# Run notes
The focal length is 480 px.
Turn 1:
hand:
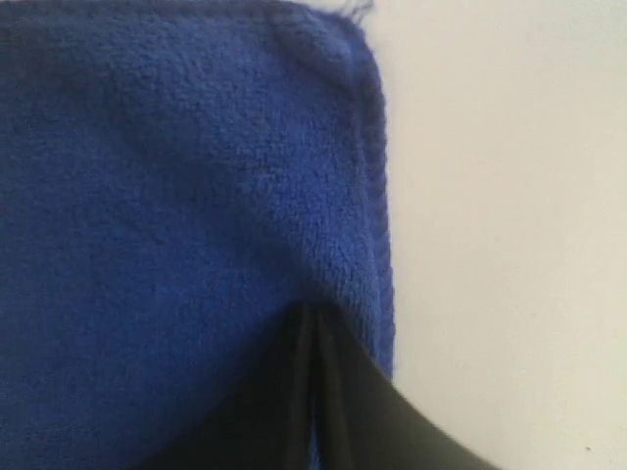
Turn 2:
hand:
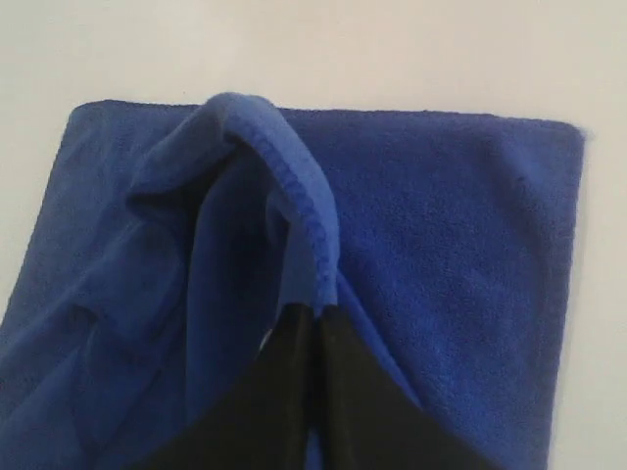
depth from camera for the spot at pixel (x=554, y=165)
18.6 cm or so.
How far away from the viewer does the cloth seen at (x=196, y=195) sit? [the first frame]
10.5 cm from the camera.
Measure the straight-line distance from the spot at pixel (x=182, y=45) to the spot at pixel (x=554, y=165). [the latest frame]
The distance is about 21.4 cm.
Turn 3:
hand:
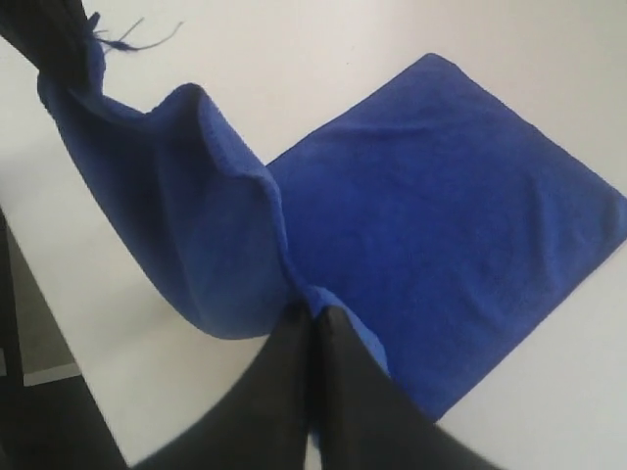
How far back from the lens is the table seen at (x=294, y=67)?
Somewhere near 58.6 cm.
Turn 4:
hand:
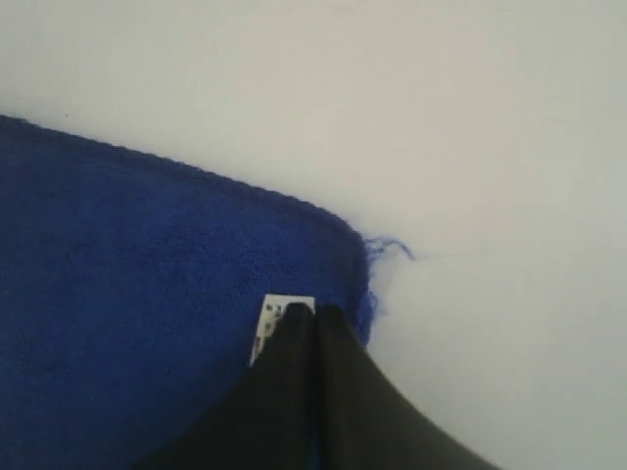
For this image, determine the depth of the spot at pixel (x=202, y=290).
The spot at pixel (x=202, y=290) sits about 13.2 cm away.
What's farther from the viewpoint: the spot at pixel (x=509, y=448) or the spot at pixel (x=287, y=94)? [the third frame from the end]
The spot at pixel (x=287, y=94) is further away.
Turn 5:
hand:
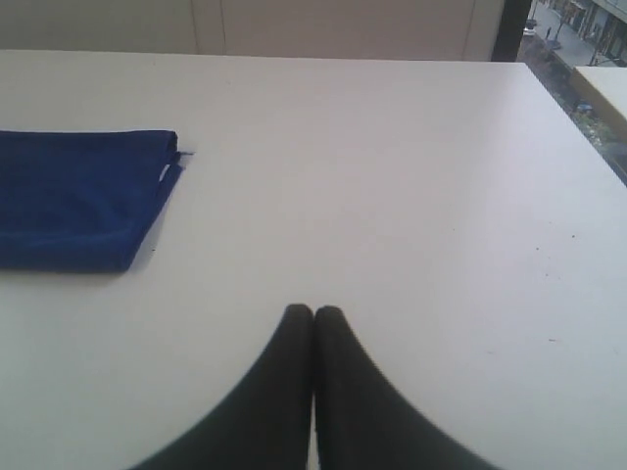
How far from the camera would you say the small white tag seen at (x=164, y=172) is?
About 44.1 cm.
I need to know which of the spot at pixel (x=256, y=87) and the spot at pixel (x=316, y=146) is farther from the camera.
The spot at pixel (x=256, y=87) is further.
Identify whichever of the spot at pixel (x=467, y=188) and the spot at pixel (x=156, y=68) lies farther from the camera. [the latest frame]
The spot at pixel (x=156, y=68) is further away.
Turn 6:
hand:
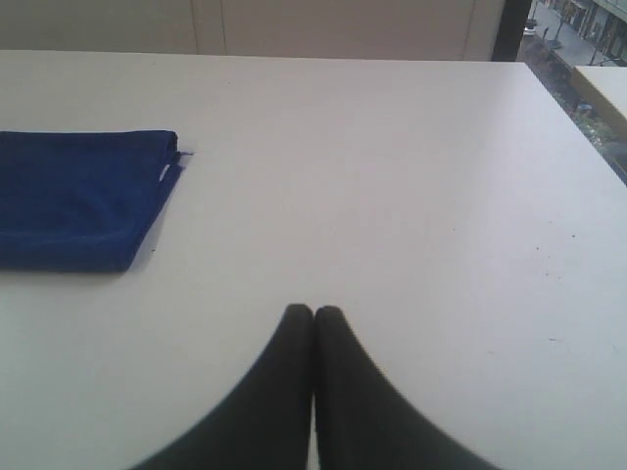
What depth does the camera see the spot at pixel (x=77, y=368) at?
28.4 cm from the camera.
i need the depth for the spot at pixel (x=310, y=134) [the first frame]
Depth: 10.7 cm.
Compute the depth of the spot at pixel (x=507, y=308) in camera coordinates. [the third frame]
It's 43.5 cm away.
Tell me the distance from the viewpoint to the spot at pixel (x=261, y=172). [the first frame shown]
Roughly 10.5 cm from the viewpoint.
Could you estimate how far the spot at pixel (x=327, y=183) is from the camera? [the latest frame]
I'd say 43.9 cm.
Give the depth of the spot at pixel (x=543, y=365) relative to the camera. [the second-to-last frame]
Maybe 28.8 cm.
